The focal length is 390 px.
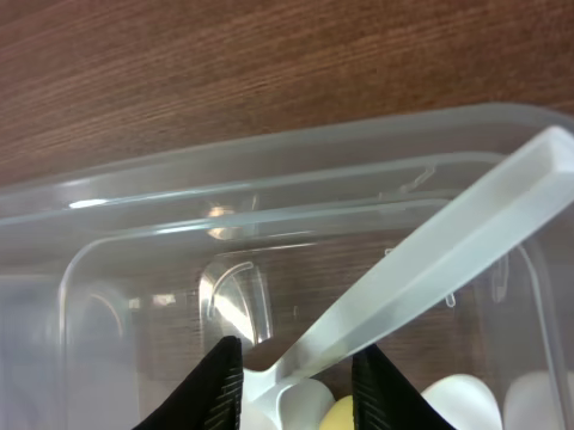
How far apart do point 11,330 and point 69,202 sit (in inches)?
2.79

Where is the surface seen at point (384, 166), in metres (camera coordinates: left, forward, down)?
(-0.038, 0.152, -0.019)

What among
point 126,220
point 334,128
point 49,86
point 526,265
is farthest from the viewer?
point 49,86

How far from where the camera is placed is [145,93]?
7.42 inches

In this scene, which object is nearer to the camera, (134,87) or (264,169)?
(264,169)

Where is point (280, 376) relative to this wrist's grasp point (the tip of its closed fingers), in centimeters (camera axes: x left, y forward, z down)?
(0.5, 5.4, 2.8)

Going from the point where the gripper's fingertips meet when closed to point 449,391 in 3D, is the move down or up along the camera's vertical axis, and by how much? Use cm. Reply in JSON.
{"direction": "down", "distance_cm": 2.7}

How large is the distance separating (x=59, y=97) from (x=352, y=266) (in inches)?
6.85

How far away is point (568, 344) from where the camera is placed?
128mm

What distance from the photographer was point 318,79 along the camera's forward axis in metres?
0.164

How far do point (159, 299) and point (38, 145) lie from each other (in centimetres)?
10.9

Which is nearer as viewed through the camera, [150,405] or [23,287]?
[150,405]

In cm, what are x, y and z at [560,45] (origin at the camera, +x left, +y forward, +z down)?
(-10.0, 13.8, -6.2)

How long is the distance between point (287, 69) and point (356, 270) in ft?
0.298

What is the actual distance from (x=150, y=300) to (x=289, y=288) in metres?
0.065

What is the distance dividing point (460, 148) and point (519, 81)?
33mm

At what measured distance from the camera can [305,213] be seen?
15.7cm

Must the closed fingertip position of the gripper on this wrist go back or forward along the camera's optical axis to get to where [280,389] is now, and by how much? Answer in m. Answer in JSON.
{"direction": "forward", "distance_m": 0.054}

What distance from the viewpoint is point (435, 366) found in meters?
0.140

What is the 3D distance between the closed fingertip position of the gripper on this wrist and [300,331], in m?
0.060

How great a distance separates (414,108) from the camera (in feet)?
0.498

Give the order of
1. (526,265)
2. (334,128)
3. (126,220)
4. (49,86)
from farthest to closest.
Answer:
1. (49,86)
2. (126,220)
3. (334,128)
4. (526,265)

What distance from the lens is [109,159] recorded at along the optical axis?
0.627 feet

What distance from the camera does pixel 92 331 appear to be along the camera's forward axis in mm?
180

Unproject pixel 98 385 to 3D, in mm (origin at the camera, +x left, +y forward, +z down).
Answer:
(86, 178, 78)

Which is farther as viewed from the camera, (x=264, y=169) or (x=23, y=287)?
(x=23, y=287)

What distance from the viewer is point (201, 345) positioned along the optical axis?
167 mm
